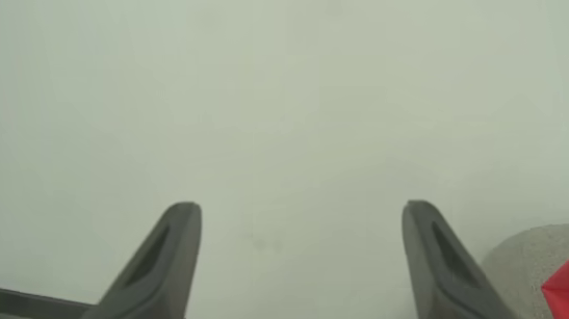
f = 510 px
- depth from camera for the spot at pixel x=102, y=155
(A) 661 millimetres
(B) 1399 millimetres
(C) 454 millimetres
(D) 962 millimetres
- (A)
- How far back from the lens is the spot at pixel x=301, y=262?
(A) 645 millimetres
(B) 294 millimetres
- (A)
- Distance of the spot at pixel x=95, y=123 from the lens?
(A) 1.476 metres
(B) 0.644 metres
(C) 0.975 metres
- (B)
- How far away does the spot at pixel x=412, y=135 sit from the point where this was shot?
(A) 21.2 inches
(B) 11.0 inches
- (A)
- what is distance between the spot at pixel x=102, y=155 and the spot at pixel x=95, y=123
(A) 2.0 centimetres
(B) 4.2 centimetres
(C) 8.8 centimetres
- (B)
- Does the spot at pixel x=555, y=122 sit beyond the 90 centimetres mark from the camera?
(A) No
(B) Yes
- (A)
